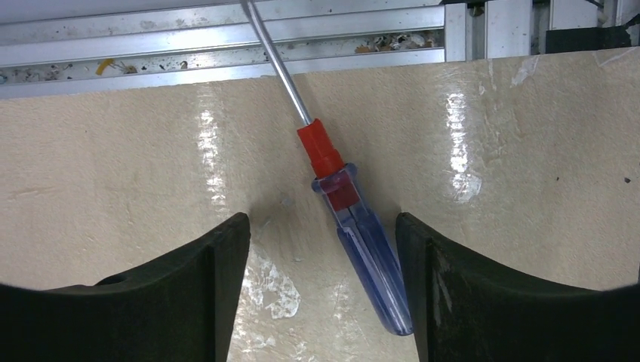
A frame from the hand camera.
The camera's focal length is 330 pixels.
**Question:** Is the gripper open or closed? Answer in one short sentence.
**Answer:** The gripper is open.

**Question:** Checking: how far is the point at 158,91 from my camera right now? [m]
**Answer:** 0.149 m

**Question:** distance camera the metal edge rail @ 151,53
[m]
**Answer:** 0.164 m

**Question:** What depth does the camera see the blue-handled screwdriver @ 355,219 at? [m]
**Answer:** 0.142 m

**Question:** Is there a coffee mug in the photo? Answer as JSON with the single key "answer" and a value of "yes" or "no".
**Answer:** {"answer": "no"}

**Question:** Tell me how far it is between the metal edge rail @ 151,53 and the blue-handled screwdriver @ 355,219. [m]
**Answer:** 0.132 m

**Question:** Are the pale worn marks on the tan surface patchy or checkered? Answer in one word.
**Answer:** Patchy

